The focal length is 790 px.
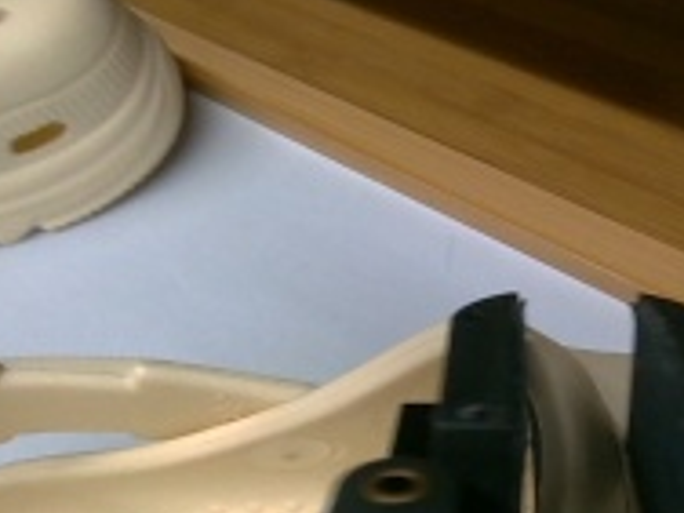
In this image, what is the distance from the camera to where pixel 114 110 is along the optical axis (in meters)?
0.283

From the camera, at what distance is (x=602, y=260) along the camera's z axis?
22.8 centimetres

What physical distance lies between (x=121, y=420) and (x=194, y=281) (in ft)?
0.302

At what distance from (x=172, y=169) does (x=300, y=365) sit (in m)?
0.107

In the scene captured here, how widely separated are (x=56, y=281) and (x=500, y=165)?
0.151m

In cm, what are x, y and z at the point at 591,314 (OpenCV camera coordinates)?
(7.4, 1.7, 22.5)

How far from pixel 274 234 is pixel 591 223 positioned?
10.5cm

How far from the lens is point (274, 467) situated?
0.164 meters

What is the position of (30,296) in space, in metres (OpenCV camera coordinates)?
(-0.097, 0.013, 0.277)

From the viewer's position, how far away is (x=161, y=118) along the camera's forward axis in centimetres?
29.3

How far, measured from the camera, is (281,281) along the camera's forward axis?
0.260 metres

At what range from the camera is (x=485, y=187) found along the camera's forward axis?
0.259m

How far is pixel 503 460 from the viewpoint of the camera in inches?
2.77

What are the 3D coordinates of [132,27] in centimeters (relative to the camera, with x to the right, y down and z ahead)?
(-6.8, -7.6, 28.8)

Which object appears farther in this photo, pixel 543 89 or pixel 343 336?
pixel 543 89

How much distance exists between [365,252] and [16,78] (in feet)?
0.385

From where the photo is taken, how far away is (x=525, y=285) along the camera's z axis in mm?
238

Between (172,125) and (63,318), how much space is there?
7.7cm

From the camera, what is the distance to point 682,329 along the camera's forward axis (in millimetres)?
86

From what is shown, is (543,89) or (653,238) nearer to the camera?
(653,238)

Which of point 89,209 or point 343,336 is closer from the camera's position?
point 343,336
